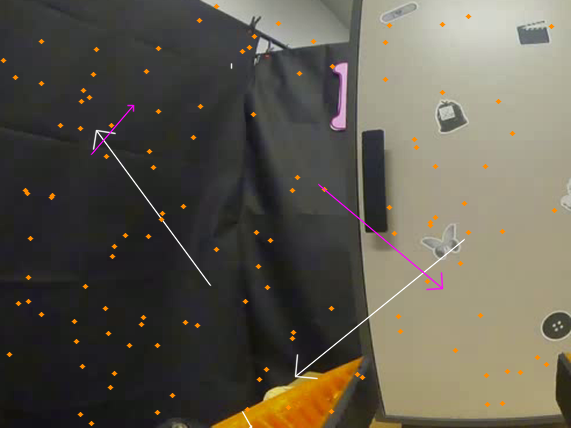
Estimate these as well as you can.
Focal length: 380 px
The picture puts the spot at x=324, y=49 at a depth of 54.6 inches.
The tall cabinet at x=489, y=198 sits 16.2 inches from the camera.
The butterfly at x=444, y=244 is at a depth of 17.3 inches.
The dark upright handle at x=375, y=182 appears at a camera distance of 17.9 inches.
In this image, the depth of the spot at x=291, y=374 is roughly 46.0 inches.
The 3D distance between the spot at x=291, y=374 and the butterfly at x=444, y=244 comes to 36.8 inches.
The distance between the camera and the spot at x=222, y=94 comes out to 53.1 inches.
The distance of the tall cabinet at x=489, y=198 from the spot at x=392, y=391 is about 13.4 inches.
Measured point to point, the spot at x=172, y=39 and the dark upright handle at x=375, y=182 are 44.3 inches apart.
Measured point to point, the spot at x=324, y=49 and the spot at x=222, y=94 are 17.6 inches apart.
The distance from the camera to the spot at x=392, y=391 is 18.6 inches.
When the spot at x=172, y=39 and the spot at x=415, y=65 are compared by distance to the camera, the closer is the spot at x=415, y=65.
